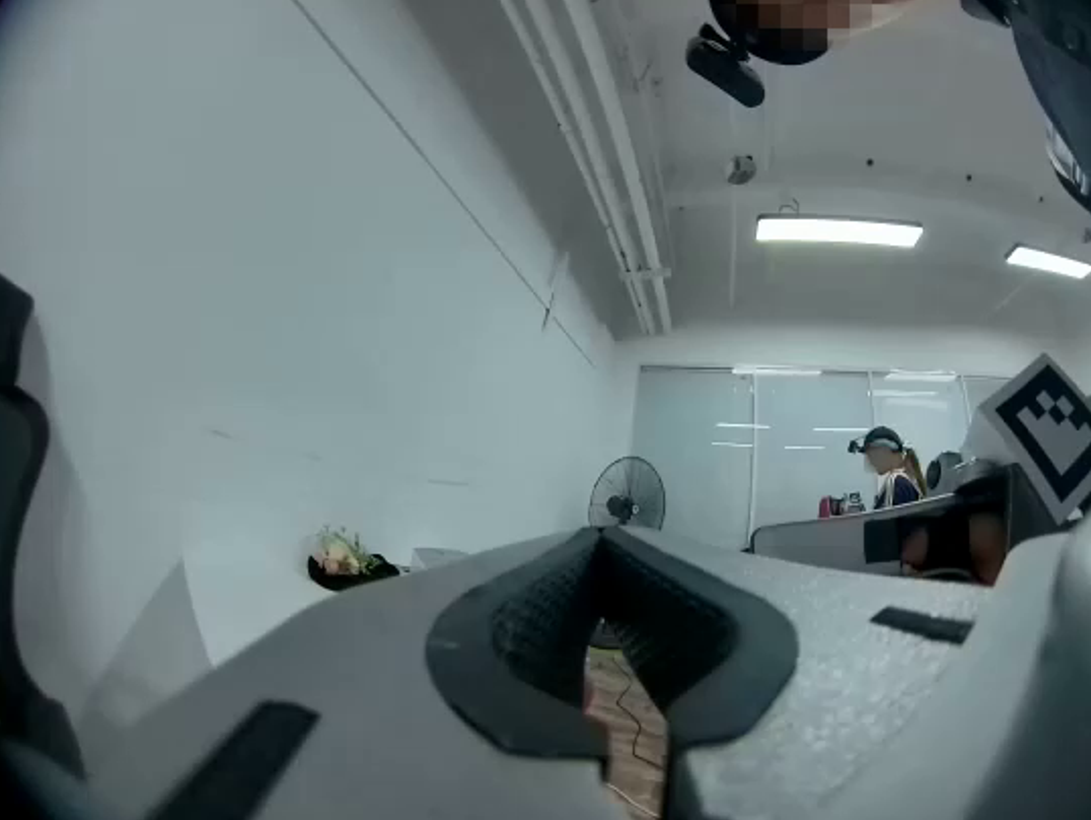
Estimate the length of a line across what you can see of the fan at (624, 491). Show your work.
Actual size: about 56.7 cm
Edges: (593, 491), (664, 493)
Size in pixels = sqrt((664 - 593)^2 + (493 - 491)^2) = 71 px
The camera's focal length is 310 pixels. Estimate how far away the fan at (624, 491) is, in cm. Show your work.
Distance from the camera = focal length * actual size / size in pixels = 310 * 56.7 / 71 = 247.6 cm
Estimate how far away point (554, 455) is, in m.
2.049
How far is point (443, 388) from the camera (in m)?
1.141
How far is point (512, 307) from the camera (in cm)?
154.7
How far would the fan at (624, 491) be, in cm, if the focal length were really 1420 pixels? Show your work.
Distance from the camera = focal length * actual size / size in pixels = 1420 * 56.7 / 71 = 1134.0 cm
